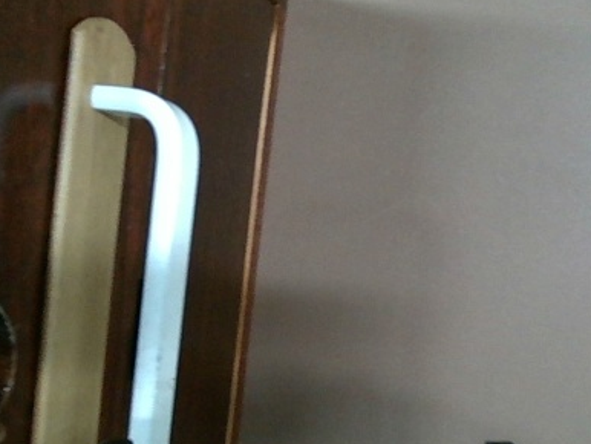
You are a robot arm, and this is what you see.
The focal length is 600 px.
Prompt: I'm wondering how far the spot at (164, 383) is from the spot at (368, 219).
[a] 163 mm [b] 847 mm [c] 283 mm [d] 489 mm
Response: [a] 163 mm

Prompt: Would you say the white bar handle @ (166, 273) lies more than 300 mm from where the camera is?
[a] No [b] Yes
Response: [a] No

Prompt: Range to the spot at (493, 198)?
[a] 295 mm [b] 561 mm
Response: [a] 295 mm

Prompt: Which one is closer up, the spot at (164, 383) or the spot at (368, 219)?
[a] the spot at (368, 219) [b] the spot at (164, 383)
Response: [b] the spot at (164, 383)

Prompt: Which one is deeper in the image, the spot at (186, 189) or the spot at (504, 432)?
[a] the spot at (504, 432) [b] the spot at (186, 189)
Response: [a] the spot at (504, 432)

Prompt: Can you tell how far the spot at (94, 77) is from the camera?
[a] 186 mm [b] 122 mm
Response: [a] 186 mm

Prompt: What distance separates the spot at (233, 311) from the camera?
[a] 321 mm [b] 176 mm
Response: [a] 321 mm

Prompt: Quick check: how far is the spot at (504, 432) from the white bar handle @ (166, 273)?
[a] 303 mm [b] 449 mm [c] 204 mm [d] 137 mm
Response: [c] 204 mm

